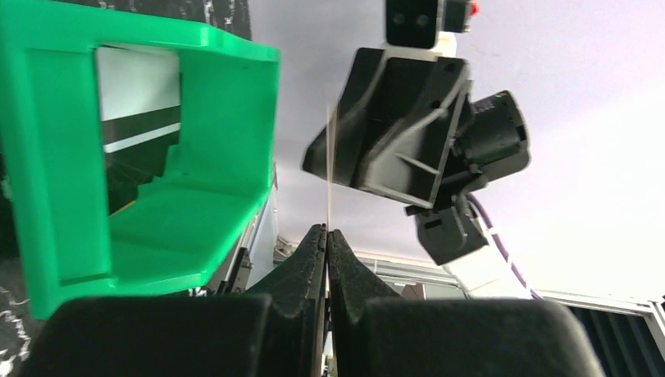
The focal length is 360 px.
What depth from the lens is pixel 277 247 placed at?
833 millimetres

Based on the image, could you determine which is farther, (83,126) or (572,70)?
(572,70)

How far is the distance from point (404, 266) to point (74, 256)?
768 millimetres

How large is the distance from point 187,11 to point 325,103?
0.928 feet

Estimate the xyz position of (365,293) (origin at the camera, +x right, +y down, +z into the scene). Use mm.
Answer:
(7, 24, 80)

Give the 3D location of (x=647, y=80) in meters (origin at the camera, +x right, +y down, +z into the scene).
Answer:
(0.403, -0.139, 0.450)

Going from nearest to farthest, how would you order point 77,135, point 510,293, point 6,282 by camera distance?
point 77,135 → point 6,282 → point 510,293

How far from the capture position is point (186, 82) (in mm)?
267

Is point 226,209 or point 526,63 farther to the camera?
point 526,63

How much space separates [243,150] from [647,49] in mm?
491

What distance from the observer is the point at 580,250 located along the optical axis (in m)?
0.72

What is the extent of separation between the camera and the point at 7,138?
0.12m

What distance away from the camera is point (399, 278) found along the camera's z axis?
32.95 inches

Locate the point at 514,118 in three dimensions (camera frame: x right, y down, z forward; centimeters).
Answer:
(15.1, -5.8, 29.3)

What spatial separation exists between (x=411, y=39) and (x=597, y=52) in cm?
31.9

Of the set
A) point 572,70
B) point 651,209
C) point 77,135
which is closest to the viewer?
point 77,135

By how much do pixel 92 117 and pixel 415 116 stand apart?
161 mm

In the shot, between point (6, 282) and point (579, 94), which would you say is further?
point (579, 94)

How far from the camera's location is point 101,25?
11.7cm

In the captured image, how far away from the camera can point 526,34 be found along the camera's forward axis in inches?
16.81

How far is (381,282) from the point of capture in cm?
8.8

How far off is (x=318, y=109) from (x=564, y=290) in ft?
2.43

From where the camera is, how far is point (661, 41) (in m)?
0.42
